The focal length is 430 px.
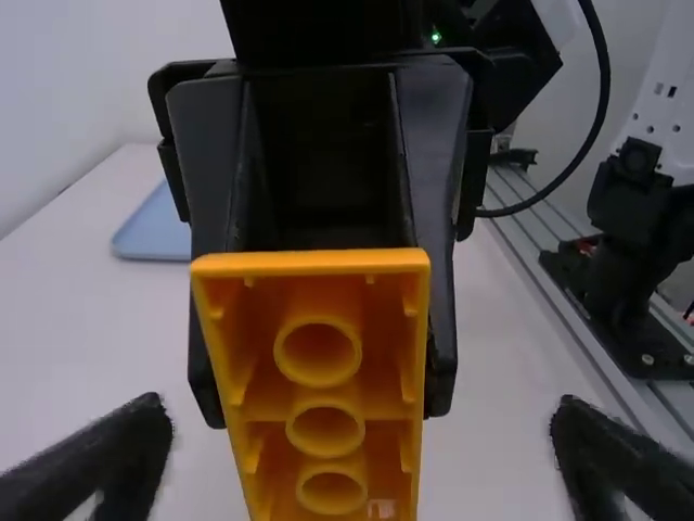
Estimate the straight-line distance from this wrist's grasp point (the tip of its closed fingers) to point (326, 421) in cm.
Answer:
2.0

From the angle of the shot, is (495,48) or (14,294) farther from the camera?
(14,294)

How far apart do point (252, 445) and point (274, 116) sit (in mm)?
83

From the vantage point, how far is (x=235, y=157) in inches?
3.55

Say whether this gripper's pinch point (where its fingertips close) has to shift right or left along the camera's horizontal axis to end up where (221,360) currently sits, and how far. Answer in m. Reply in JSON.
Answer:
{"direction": "left", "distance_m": 0.020}

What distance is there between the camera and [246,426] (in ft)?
0.241

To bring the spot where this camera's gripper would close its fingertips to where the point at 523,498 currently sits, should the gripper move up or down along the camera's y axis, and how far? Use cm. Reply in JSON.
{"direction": "down", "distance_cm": 13.8}

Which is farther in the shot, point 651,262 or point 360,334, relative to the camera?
point 651,262

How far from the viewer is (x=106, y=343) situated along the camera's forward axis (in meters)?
0.400

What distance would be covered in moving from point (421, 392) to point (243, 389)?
2.9 centimetres

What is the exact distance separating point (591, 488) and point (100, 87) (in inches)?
37.58

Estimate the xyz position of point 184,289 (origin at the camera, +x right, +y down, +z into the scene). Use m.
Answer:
(-0.195, 0.028, 0.479)

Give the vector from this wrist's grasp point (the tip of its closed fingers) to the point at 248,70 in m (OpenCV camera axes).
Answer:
(-0.029, -0.087, 0.019)

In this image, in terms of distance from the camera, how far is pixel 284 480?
8.3 cm

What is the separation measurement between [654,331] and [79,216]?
738 millimetres

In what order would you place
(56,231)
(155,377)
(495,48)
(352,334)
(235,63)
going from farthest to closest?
1. (56,231)
2. (155,377)
3. (495,48)
4. (235,63)
5. (352,334)

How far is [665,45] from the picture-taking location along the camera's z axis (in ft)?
1.039

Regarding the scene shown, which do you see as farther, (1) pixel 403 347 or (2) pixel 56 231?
(2) pixel 56 231

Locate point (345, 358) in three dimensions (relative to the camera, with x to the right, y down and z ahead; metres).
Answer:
(-0.002, 0.015, 0.069)

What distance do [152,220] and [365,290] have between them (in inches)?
24.00

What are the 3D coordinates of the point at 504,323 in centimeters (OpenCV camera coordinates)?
(16.9, 6.7, 48.0)

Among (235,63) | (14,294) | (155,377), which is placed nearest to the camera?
(235,63)

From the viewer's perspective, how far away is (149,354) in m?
0.392

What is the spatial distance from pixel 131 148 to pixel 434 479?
0.839 meters

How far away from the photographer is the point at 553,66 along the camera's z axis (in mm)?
219

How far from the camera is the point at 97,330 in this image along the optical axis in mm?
413

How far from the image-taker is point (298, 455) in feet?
0.266
